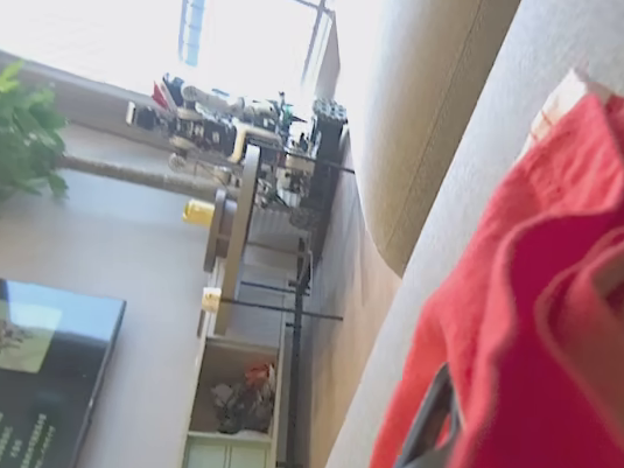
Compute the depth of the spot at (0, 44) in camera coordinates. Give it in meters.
3.56m
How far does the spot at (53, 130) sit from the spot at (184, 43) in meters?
0.80m
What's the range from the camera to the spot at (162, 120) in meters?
2.72m
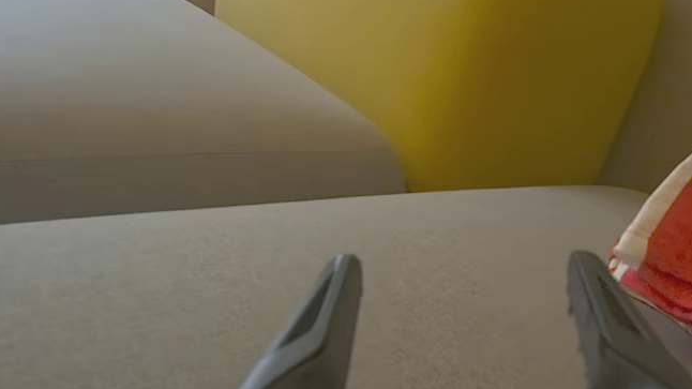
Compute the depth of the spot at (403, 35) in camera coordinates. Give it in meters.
0.70m
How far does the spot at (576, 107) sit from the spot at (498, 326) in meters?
0.49m
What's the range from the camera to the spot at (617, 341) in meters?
0.07m
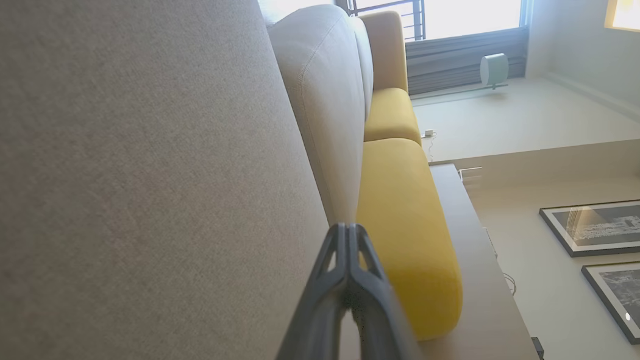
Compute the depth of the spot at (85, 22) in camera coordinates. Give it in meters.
0.14m
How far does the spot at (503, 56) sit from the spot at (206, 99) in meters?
3.22m
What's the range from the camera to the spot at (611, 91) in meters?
2.11m
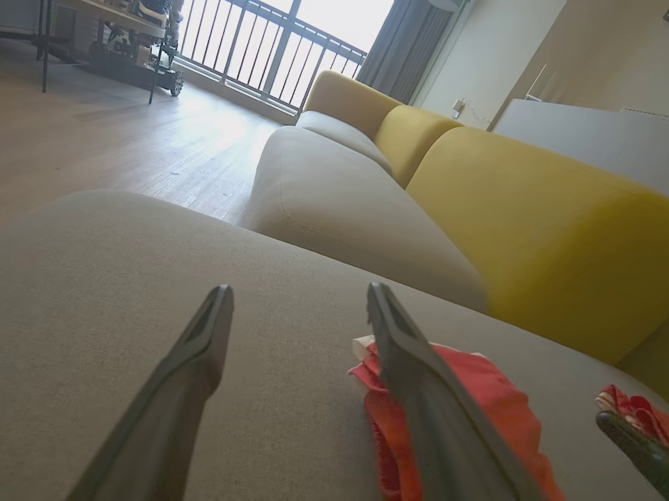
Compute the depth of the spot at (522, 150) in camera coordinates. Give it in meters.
1.04m
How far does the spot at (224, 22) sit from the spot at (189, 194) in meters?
2.37m
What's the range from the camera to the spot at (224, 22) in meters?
2.75m
